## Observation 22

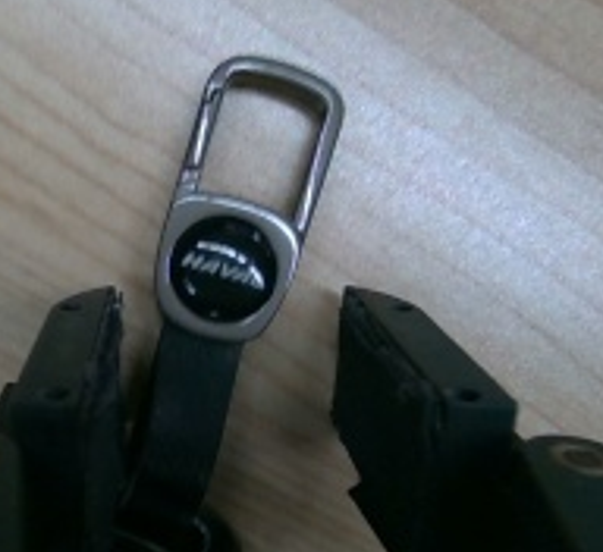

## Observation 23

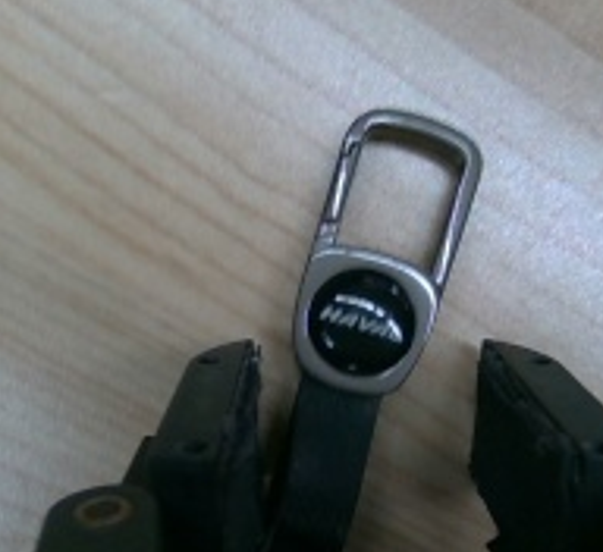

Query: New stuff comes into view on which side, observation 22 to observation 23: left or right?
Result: left
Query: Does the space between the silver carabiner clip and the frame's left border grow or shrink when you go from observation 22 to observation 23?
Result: grow
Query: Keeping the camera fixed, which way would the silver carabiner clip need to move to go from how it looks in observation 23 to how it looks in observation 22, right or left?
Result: left
